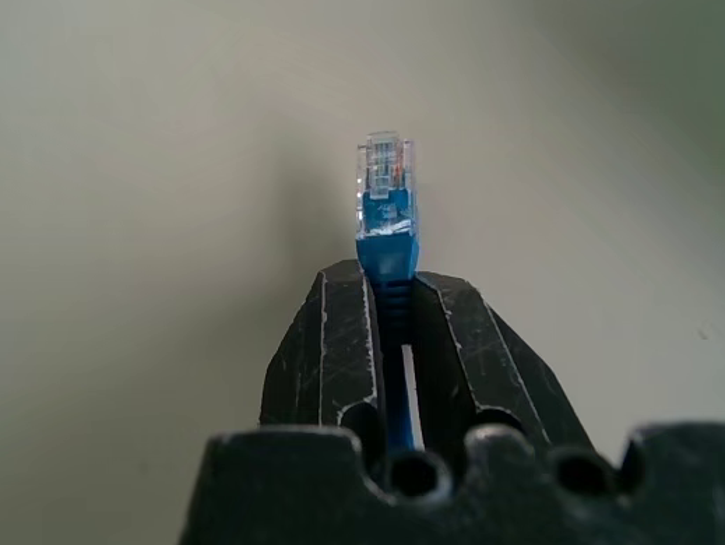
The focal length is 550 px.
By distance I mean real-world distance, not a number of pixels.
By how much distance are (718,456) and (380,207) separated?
65 millimetres

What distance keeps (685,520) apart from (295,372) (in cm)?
4.3

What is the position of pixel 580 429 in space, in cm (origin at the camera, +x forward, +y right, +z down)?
(6.3, 2.5, 1.8)

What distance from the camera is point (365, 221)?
102 millimetres

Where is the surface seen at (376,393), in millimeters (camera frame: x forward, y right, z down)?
(64, 2, 14)

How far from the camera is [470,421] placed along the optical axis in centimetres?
6.4

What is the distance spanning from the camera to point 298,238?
0.372ft

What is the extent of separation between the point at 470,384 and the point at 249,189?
73 mm

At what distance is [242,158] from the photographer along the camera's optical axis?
123mm

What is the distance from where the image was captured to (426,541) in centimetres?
5.0

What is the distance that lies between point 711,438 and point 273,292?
75 mm

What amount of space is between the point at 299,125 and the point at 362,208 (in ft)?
0.111

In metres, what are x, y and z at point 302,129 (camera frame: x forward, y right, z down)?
(0.125, -0.014, -0.033)

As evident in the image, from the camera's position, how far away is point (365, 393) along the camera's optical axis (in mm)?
64

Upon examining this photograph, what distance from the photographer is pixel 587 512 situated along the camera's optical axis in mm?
53

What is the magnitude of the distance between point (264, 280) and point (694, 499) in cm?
7.9

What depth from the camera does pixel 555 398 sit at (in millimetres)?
65

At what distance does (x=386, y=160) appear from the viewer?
0.358 feet
